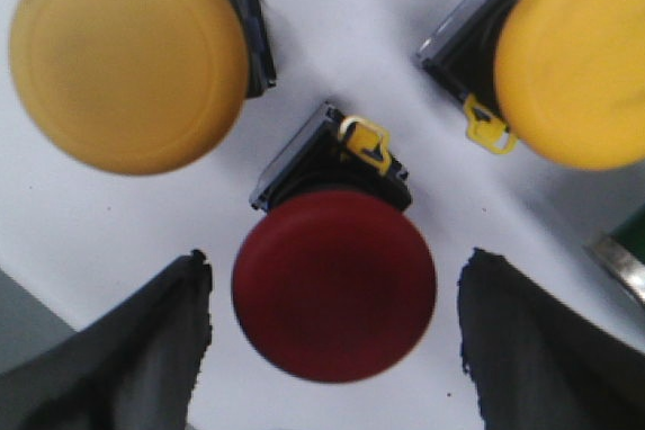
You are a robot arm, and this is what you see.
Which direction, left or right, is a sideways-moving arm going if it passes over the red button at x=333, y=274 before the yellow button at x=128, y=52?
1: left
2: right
1

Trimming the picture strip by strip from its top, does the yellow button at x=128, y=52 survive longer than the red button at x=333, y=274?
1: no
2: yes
1

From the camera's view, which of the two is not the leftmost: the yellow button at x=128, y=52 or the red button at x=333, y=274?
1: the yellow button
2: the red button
2

